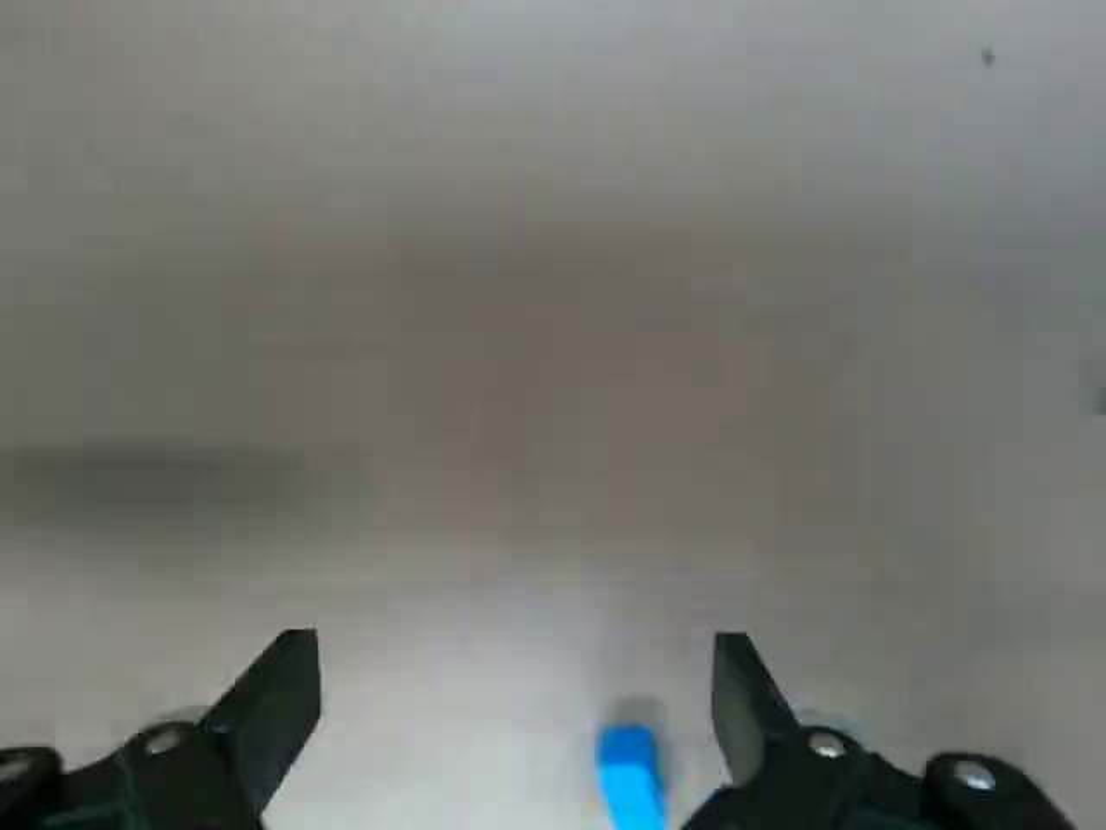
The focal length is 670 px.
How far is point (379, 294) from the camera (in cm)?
23.1
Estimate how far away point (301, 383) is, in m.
0.25
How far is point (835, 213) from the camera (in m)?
0.20
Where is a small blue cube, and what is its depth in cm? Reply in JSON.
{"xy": [628, 759], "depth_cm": 26.6}
